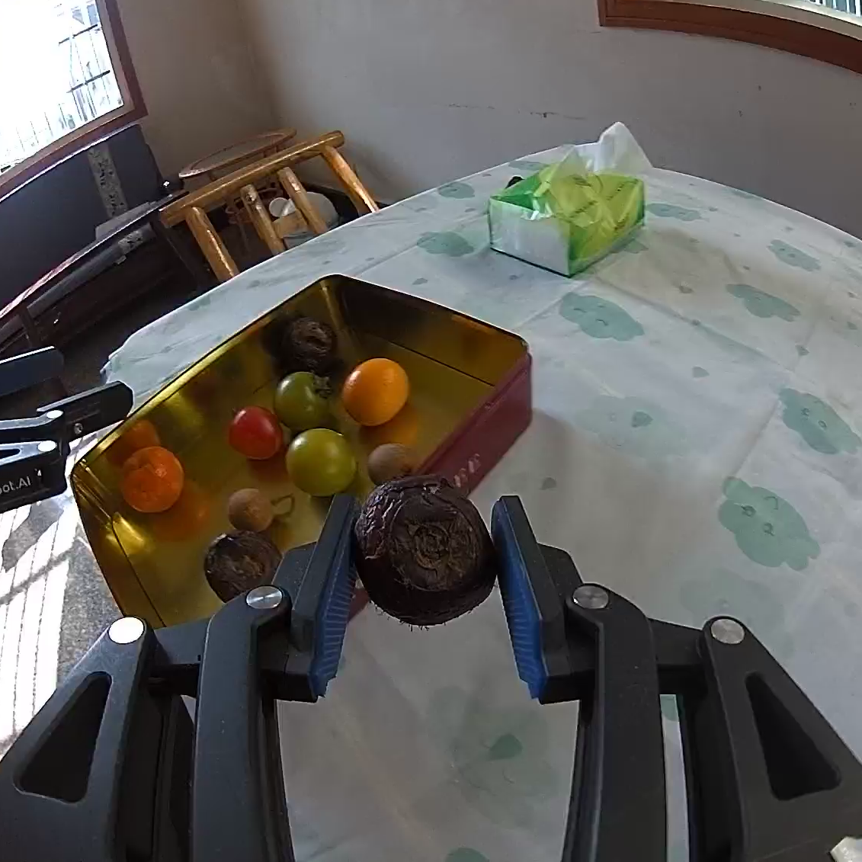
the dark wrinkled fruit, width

about 1.2 in

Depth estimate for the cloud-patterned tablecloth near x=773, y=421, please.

about 9.0 in

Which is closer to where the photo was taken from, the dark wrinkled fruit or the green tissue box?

the dark wrinkled fruit

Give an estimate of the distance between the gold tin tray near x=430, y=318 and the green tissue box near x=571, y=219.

about 6.3 in

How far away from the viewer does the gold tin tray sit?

about 11.2 in

